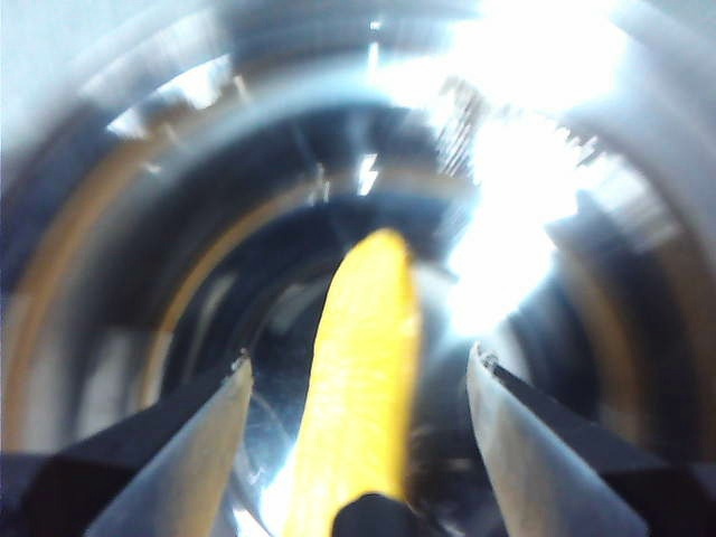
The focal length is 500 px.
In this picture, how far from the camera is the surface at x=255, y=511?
8 inches
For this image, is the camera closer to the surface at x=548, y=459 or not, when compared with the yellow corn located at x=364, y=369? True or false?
true
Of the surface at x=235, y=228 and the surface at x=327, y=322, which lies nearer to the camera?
the surface at x=327, y=322
